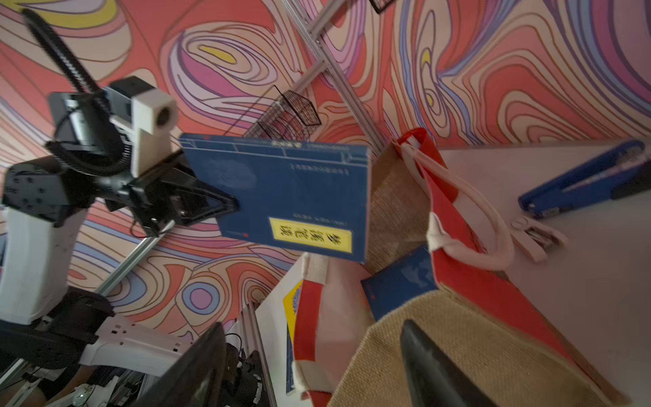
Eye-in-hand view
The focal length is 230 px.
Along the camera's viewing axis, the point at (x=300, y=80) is 74.0 cm out.
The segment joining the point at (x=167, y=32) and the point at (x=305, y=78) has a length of 38.7 cm.
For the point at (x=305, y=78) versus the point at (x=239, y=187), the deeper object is the point at (x=305, y=78).
